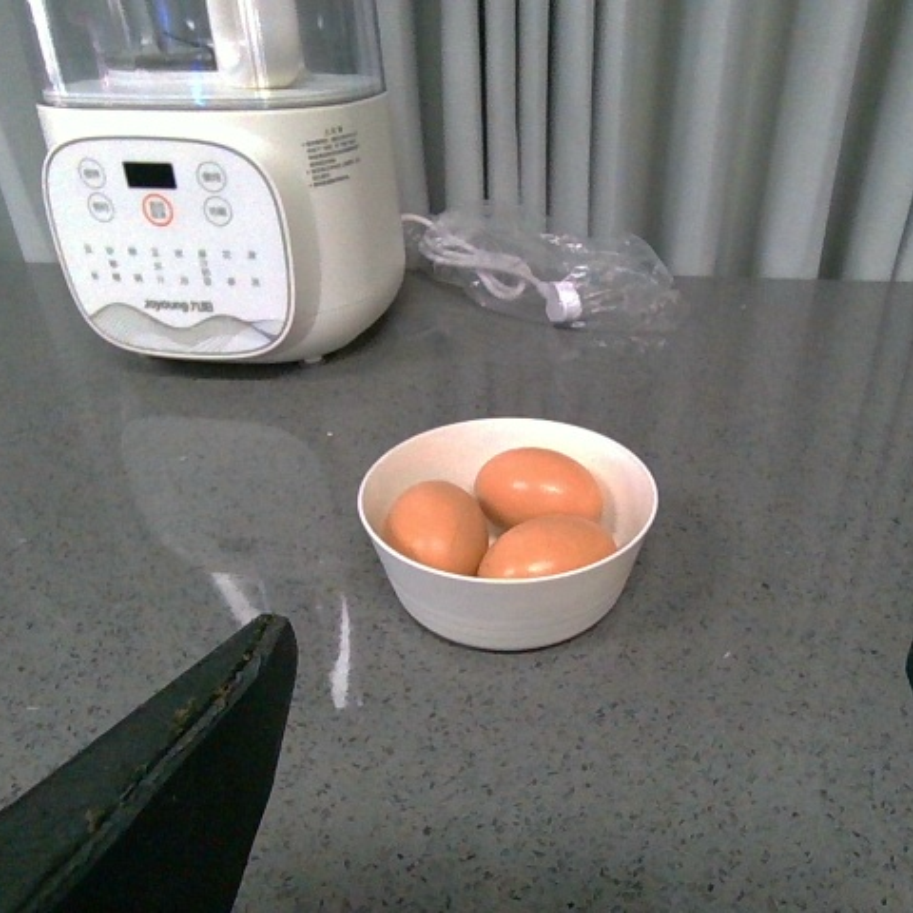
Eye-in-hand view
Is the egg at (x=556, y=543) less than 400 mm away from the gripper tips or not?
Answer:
Yes.
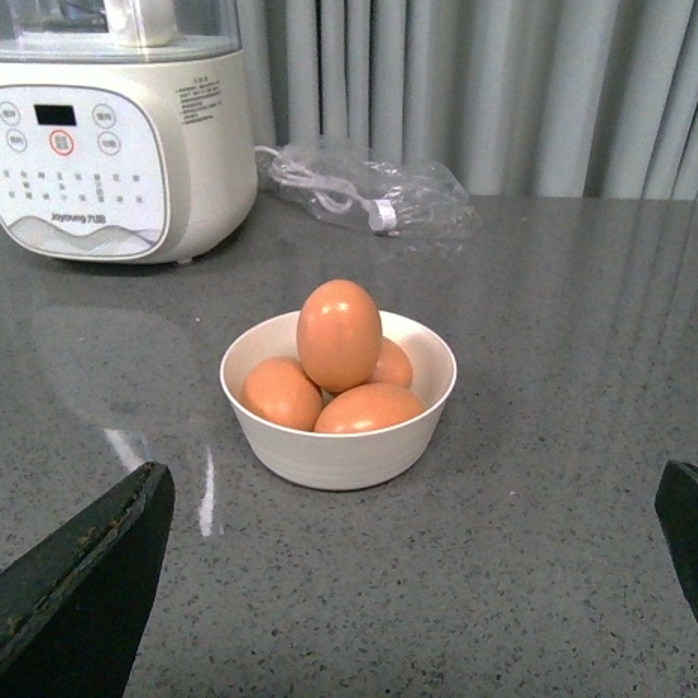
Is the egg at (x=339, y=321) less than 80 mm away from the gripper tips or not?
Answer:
No.
